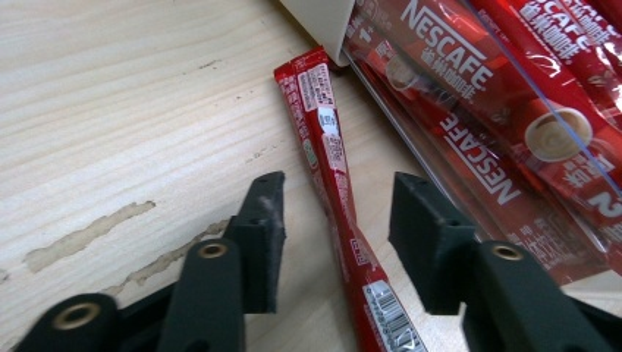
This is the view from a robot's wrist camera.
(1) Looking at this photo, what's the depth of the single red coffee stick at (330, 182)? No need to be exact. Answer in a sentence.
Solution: From the lens, the single red coffee stick at (330, 182) is about 111 mm away.
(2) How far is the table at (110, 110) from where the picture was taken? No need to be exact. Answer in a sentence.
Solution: The distance between the camera and the table at (110, 110) comes out to 142 mm.
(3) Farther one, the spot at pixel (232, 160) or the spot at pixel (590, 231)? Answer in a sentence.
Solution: Comparing how far the spot at pixel (232, 160) and the spot at pixel (590, 231) are from the camera, the farther is the spot at pixel (232, 160).
